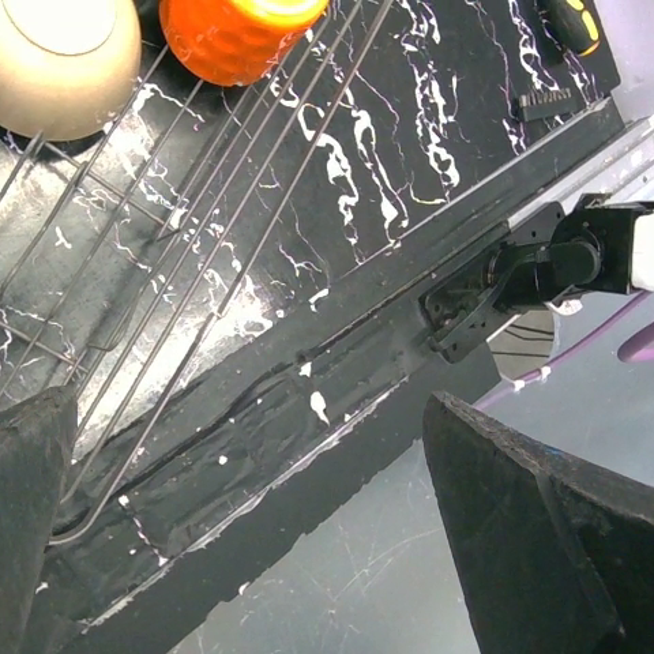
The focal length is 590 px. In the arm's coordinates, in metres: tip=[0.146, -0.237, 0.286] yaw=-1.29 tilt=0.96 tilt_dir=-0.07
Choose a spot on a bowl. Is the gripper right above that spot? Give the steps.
Bowl: at (44, 55)
Where the gripper would land: (75, 359)
Offset right in the image ≈ -0.029 m
Offset up in the image ≈ 0.161 m
Image right, in the arm's axes = (cos(yaw), sin(yaw)) = (cos(-1.29), sin(-1.29)) = (0.277, -0.961)
Image up, in the arm's axes = (-sin(yaw), cos(yaw)) = (0.961, 0.277)
Move = offset right * image right + offset up * image up = -0.029 * (0.277, -0.961) + 0.161 * (0.961, 0.277) = (0.147, 0.072) m
New position = tip + move = (0.146, -0.237) + (0.147, 0.072) = (0.293, -0.165) m
Distance to move = sqrt(0.147^2 + 0.072^2) = 0.164 m
Lined up (within 0.02 m)? 0.164 >= 0.02, so no
